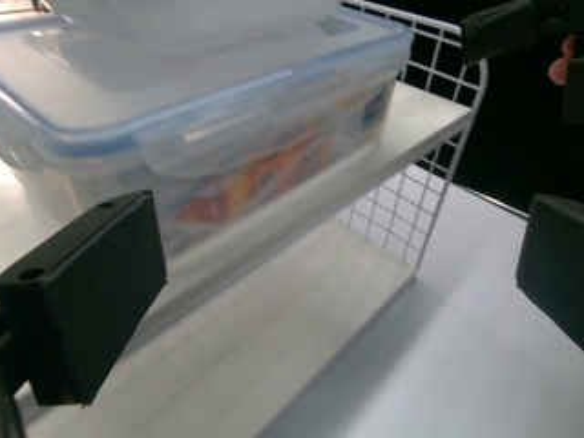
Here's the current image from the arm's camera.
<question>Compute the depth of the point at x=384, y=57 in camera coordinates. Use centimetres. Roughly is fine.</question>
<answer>Relative to the camera, the point at x=384, y=57 sits at a depth of 19 centimetres.</answer>
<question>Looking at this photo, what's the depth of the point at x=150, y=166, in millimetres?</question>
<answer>The point at x=150, y=166 lies at roughly 124 millimetres from the camera.</answer>
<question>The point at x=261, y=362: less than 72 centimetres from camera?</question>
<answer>Yes.</answer>
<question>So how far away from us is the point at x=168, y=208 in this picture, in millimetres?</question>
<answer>The camera is separated from the point at x=168, y=208 by 145 millimetres.</answer>
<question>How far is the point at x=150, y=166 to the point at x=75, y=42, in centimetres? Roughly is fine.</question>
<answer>In the real scene, the point at x=150, y=166 and the point at x=75, y=42 are separated by 8 centimetres, point to point.</answer>
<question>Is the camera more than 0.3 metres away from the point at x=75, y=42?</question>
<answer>No.</answer>
